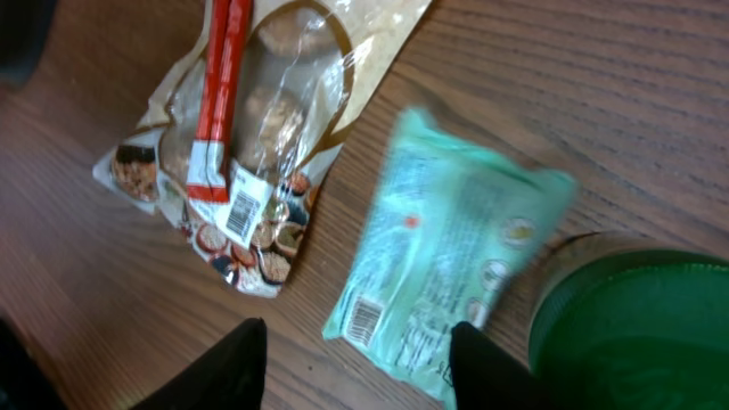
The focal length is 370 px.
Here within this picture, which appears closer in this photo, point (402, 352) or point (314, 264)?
point (402, 352)

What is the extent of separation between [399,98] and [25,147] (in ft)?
1.244

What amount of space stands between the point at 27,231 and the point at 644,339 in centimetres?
46.8

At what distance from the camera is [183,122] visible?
9.00 inches

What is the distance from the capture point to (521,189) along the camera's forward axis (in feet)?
0.497

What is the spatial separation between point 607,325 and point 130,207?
12.39 inches

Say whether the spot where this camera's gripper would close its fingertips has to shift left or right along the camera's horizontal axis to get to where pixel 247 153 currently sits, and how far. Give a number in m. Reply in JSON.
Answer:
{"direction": "left", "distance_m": 0.062}

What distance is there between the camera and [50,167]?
0.336 meters

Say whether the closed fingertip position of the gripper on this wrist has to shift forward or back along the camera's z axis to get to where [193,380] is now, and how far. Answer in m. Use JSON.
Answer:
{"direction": "back", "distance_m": 0.033}

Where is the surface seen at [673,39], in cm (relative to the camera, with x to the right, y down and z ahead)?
(12.8, -6.7, 15.0)

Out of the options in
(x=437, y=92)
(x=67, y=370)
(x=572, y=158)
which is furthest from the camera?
(x=67, y=370)

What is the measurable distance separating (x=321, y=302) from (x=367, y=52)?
14.1 centimetres

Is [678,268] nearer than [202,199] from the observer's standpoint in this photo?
Yes

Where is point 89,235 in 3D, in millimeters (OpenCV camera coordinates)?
(-231, 27, 311)

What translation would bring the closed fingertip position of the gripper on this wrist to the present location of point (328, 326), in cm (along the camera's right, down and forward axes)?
(-1.8, 3.5, 11.5)

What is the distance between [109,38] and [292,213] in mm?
241

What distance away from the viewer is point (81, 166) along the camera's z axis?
316 millimetres

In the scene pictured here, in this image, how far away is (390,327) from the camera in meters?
0.177

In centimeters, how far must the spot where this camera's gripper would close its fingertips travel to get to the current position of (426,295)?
8.0

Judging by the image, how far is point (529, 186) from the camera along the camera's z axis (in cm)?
15.1

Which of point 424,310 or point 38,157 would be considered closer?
point 424,310

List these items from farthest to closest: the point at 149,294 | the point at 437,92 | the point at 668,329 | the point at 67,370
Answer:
the point at 67,370 > the point at 149,294 > the point at 437,92 > the point at 668,329

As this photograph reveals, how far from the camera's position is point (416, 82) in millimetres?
194

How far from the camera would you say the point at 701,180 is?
0.477 feet

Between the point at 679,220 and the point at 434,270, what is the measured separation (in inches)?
3.95

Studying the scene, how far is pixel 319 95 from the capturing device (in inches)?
7.88

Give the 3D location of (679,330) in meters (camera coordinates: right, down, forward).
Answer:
(0.067, 0.027, 0.078)
